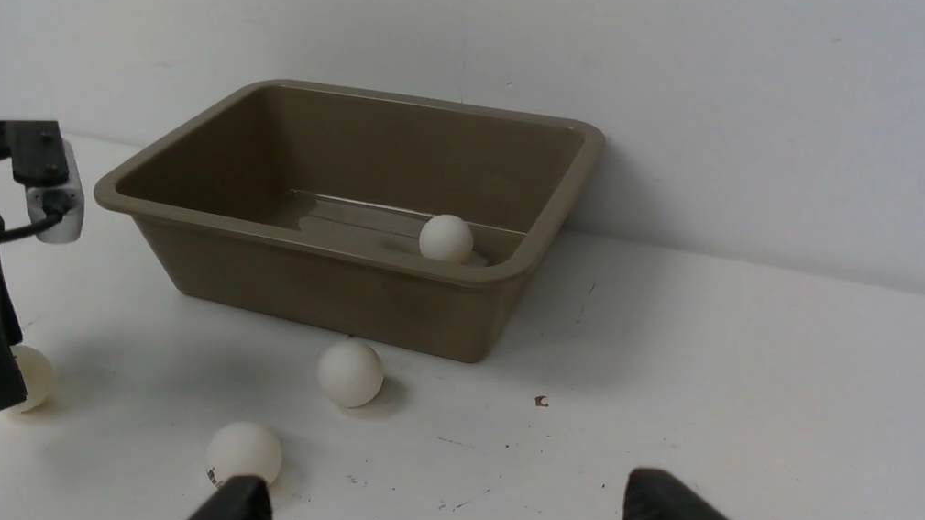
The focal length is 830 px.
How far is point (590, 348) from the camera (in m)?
0.558
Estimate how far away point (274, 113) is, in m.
0.703
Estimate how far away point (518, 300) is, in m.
0.580
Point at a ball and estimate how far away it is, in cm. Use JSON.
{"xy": [351, 378], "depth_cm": 49.8}
